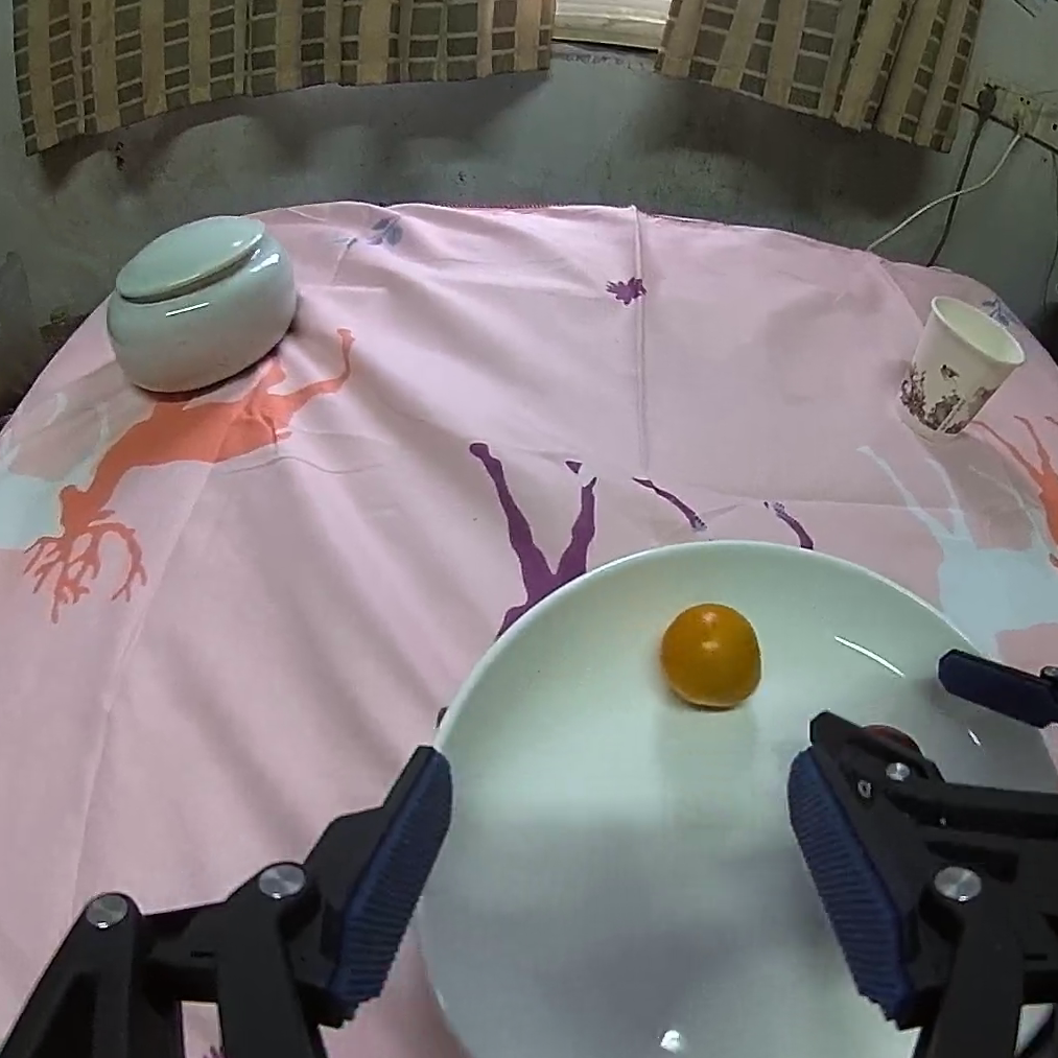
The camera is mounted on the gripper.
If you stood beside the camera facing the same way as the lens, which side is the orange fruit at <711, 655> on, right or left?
right

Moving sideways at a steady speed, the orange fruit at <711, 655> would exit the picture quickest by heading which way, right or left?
right

